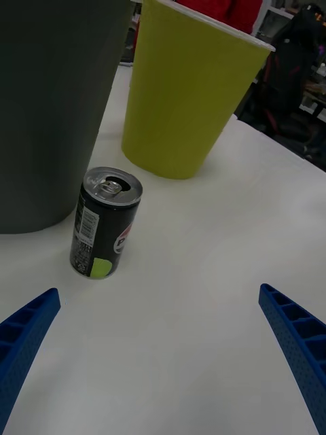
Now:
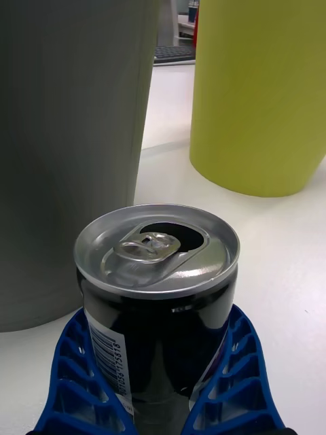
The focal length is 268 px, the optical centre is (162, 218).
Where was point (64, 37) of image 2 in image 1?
[81, 95]
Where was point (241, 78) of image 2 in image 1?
[157, 102]
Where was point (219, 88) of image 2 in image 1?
[144, 105]
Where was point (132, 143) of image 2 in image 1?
[95, 135]
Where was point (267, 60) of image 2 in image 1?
[171, 95]
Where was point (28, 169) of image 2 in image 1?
[54, 142]
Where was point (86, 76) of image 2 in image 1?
[85, 108]
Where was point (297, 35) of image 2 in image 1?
[186, 86]
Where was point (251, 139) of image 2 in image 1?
[161, 140]
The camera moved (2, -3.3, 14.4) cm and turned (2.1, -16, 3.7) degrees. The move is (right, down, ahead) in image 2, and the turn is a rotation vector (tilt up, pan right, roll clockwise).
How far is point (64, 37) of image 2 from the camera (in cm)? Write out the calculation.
Match in image 1: (81, 95)
Lens distortion: small
With the camera's turn undone = (81, 95) rotated by (-2.1, 16, -3.7) degrees = (152, 115)
Parallax in x = 152 - 64 = 88 px
Pixels from centre = 152 - 162 = -10 px
Depth = (focal length * move right - pixels from centre * move ahead) / parallax = (268 * 2 - (-10) * 14.4) / 88 = (536 - (-144)) / 88 = 680 / 88 = 7.7 cm
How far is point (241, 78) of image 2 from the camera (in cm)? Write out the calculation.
Match in image 1: (157, 102)
Lens distortion: small
With the camera's turn undone = (157, 102) rotated by (-2.1, 16, -3.7) degrees = (225, 108)
Parallax in y = 108 - 78 = 30 px
Pixels from centre = 108 - 218 = -110 px
Depth = (focal length * move down - pixels from centre * move ahead) / parallax = (268 * (-3.3) - (-110) * 14.4) / 30 = (-884.4 - (-1584)) / 30 = 699.6 / 30 = 23.3 cm
